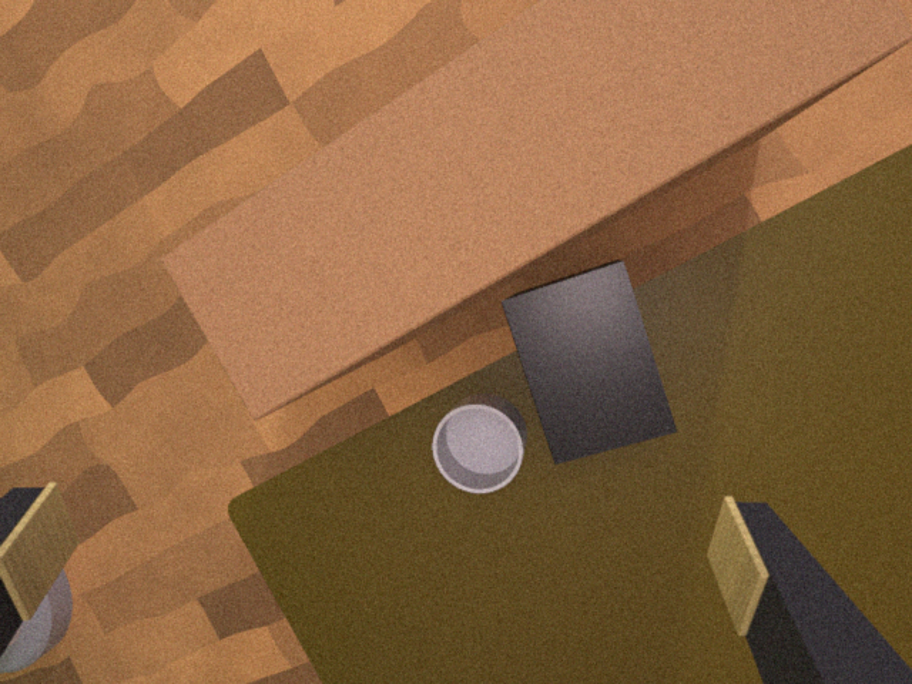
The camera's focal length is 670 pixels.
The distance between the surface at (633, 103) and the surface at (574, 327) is 12 cm.
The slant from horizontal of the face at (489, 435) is 0 degrees.
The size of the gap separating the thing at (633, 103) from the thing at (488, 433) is 4 cm.
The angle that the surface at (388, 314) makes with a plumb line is 90 degrees.
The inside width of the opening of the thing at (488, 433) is 4 cm.
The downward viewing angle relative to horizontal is 77 degrees.
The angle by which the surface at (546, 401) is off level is 0 degrees.
